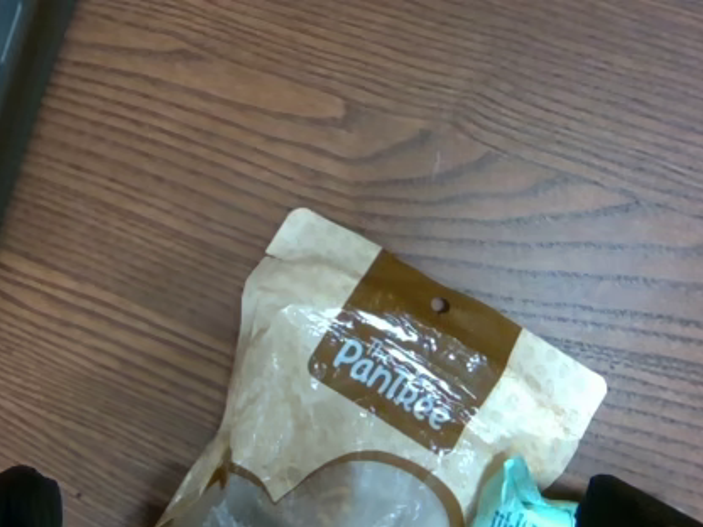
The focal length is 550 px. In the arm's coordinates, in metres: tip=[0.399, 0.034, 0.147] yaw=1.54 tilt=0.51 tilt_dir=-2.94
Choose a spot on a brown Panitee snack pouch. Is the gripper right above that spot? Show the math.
Brown Panitee snack pouch: pixel (396, 389)
Spot straight below the gripper: (351, 401)
Gap right in the image ≈ 0.018 m
Gap up in the image ≈ 0.006 m
Image right, in the arm's axes = (cos(yaw), sin(yaw)) = (cos(1.54), sin(1.54)) = (0.031, 1.000)
Image up, in the arm's axes = (-sin(yaw), cos(yaw)) = (-1.000, 0.031)
Move = gap right × image right + gap up × image up = 0.018 × (0.031, 1.000) + 0.006 × (-1.000, 0.031) = (-0.005, 0.018) m
New position = tip + move = (0.399, 0.034) + (-0.005, 0.018) = (0.394, 0.052) m
Length of the move = √((-0.005)² + 0.018²) = 0.019 m
Lined up (within 0.02 m)? 0.019 < 0.02, so yes
